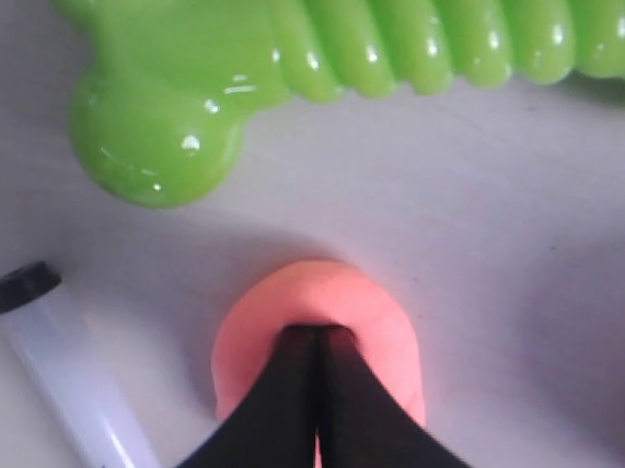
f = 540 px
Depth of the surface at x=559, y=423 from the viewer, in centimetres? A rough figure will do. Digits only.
13
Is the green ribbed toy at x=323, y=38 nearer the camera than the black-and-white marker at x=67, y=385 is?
Yes
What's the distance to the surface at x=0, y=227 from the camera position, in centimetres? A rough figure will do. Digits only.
12
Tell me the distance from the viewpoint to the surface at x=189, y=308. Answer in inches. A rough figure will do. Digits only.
5
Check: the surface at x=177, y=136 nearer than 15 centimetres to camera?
Yes
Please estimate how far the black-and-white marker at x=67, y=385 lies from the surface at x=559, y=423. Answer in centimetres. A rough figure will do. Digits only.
12
